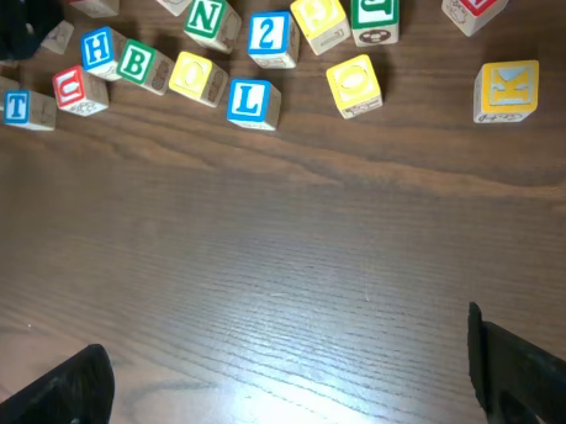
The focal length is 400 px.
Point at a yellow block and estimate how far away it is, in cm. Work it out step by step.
Pixel: (191, 67)
Edge pixels: (184, 93), (198, 55)
Size in the image = sqrt((198 - 184)^2 + (93 - 55)^2) = 40 px
Actual size ≈ 3.0 cm
Depth = focal length * actual size / size in the image = 400 * 3.0 / 40 = 30.0 cm
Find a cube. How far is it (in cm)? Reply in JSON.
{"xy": [507, 80], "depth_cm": 23.6}
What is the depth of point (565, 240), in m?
0.255
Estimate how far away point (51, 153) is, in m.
0.380
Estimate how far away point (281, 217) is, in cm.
31.2
